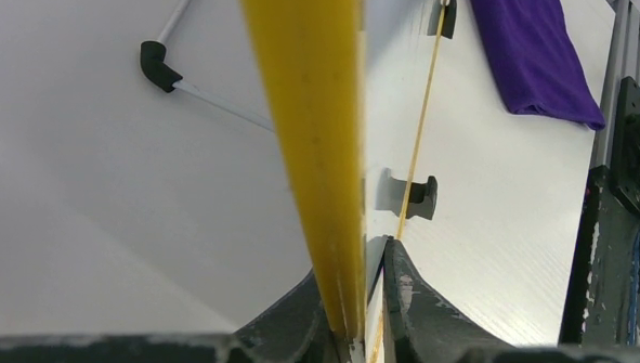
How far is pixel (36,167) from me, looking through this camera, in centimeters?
19.5 cm
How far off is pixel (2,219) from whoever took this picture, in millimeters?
183 mm
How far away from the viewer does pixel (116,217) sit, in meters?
0.202 m
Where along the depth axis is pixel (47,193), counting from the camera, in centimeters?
19.3 cm
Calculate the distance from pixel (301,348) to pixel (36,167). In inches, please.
6.6 in
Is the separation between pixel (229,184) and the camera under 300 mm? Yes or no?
yes
